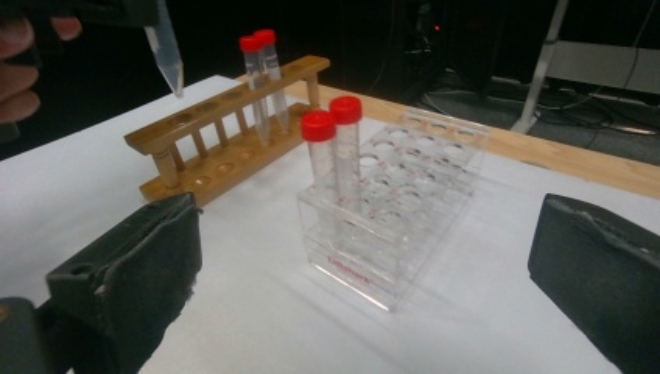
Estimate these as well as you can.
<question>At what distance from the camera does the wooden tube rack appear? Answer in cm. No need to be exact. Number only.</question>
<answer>36</answer>
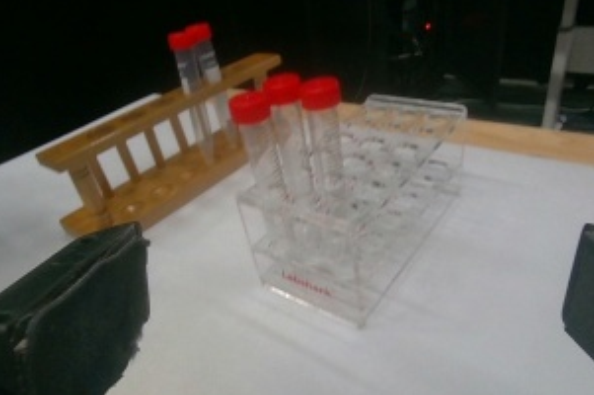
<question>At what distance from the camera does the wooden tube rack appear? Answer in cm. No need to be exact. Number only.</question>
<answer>39</answer>
